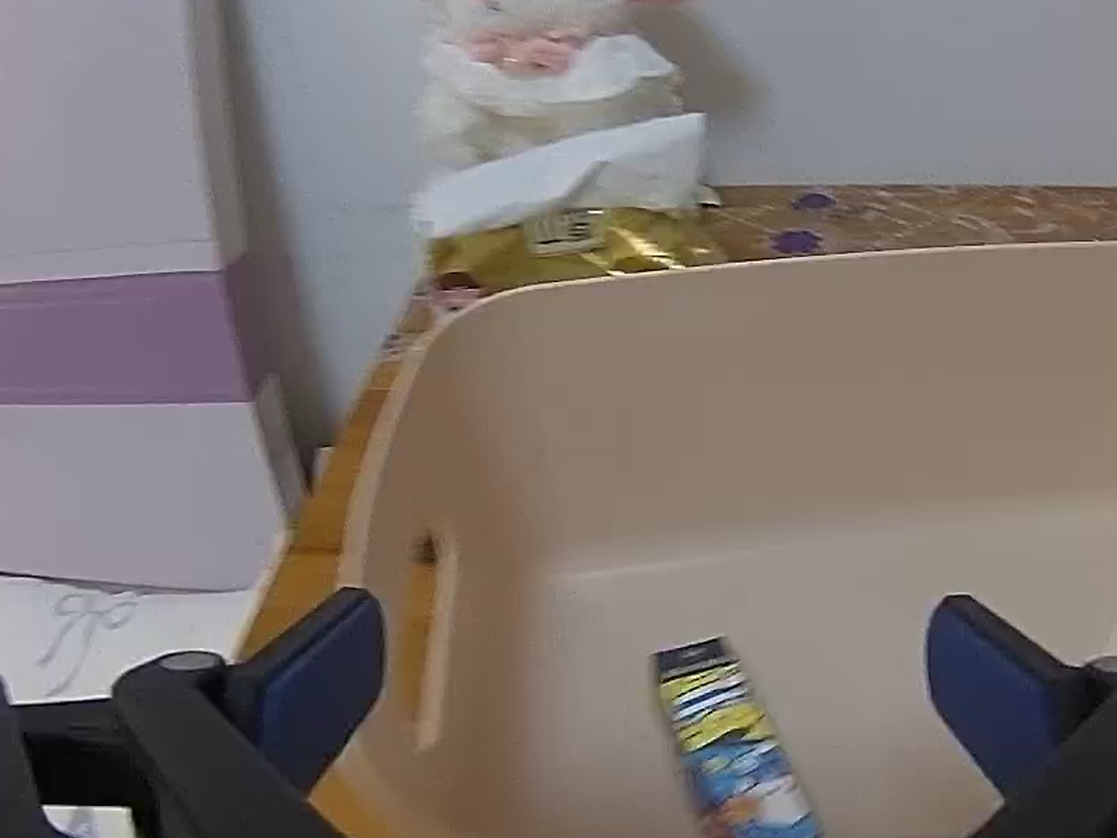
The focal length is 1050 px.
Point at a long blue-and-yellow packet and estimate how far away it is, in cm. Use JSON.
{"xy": [736, 746], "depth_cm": 28.7}
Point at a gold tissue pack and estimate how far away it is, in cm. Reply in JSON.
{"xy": [574, 229], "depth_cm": 47.1}
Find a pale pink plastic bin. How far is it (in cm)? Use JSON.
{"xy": [799, 341], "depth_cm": 34.0}
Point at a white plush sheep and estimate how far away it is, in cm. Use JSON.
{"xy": [553, 7], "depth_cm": 50.3}
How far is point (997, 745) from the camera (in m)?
0.117
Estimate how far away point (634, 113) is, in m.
0.504
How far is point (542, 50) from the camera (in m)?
0.511
